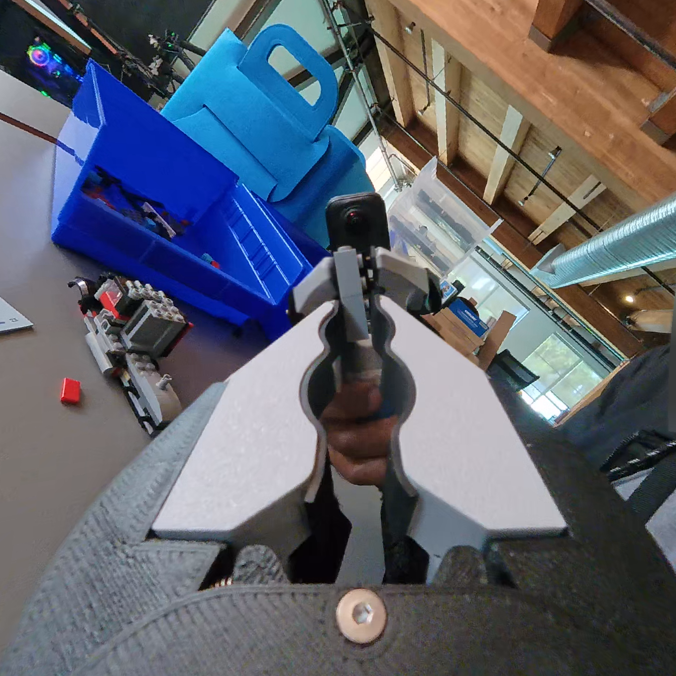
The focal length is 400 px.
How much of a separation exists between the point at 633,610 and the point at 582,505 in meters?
0.016

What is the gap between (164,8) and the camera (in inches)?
151.97

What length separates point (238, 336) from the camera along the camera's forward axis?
44.5 cm

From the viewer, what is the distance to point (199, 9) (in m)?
4.111

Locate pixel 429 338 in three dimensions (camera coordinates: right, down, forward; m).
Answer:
(0.025, 0.000, 0.109)

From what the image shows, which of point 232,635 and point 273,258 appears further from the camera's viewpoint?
point 273,258

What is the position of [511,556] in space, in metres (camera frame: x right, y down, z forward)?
(0.026, 0.033, 0.058)

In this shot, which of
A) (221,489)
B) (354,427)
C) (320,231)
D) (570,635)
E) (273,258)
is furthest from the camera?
(320,231)

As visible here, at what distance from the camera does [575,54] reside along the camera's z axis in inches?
130.22

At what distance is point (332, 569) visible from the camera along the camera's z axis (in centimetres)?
26.2

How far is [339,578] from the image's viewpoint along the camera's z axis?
0.263m

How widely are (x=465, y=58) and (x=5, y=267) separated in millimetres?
4517

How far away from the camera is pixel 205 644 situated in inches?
1.89

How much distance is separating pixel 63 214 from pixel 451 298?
1604mm

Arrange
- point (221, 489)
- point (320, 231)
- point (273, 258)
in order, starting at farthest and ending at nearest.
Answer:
point (320, 231)
point (273, 258)
point (221, 489)

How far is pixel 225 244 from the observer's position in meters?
0.556

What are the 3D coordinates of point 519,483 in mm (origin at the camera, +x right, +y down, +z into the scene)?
(33, 26, 69)

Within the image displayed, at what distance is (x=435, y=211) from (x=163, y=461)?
6.448 ft

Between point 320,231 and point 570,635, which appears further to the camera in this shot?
point 320,231

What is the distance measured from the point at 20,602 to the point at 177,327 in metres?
0.164

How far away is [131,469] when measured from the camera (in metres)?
0.076

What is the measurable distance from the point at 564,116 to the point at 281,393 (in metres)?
4.262

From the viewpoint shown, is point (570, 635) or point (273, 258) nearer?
point (570, 635)
